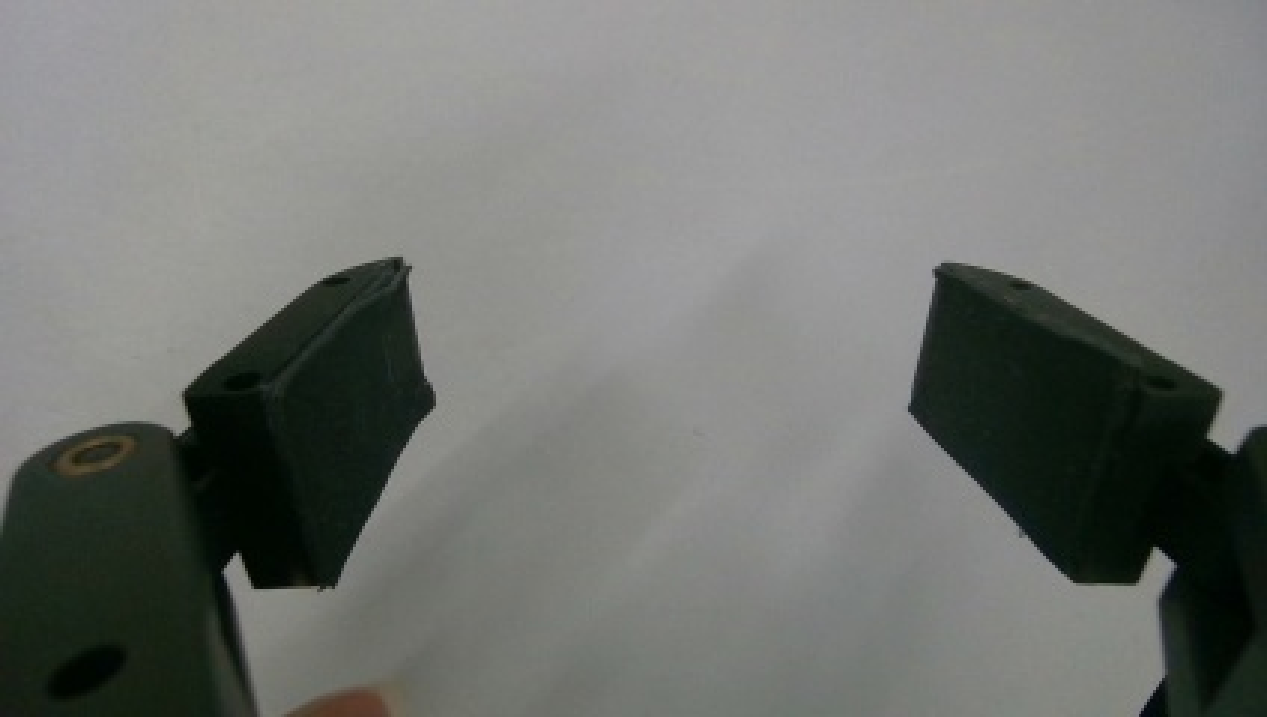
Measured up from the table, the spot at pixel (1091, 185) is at 0.0 cm.
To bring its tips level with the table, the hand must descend 3.3 cm.
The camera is 13.1 cm above the table.
